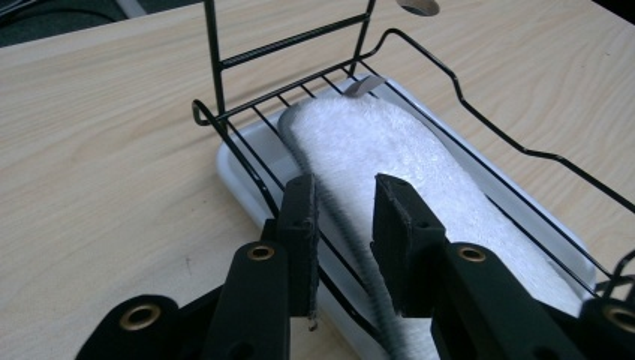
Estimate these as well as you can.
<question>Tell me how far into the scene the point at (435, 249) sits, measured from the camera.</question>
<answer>7.2 cm</answer>
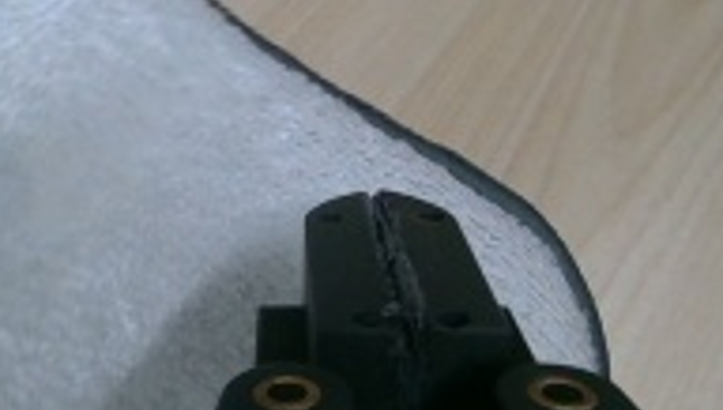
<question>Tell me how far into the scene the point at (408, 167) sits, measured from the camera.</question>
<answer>13.9 cm</answer>
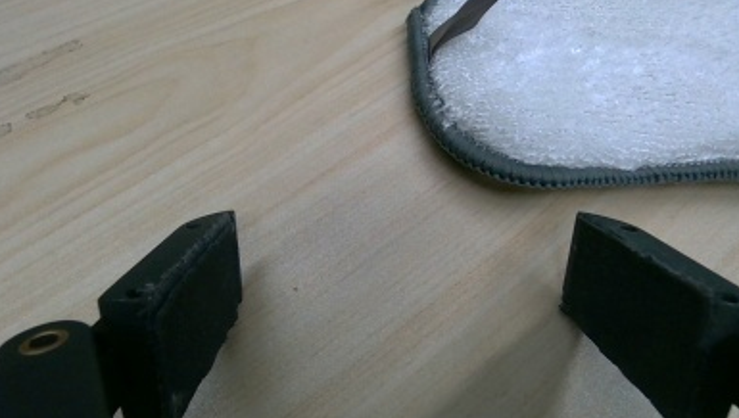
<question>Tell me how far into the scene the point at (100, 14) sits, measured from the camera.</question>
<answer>15.4 cm</answer>
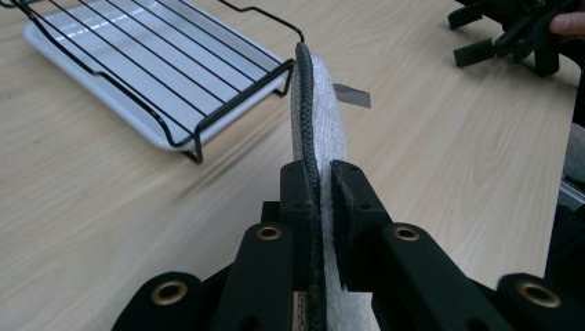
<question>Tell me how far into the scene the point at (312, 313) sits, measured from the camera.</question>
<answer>8.3 cm</answer>
